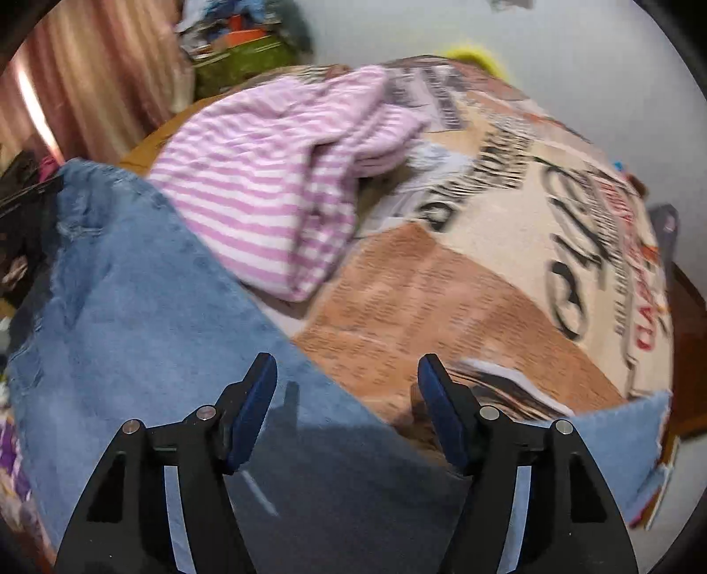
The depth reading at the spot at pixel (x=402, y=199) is 9.6 inches.
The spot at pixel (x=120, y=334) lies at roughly 5.5 inches from the camera.
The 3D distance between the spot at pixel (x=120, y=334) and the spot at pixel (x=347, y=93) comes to 11.2 inches.
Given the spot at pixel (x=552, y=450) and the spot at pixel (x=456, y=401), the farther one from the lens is the spot at pixel (x=456, y=401).
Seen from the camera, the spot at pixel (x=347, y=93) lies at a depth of 8.5 inches.
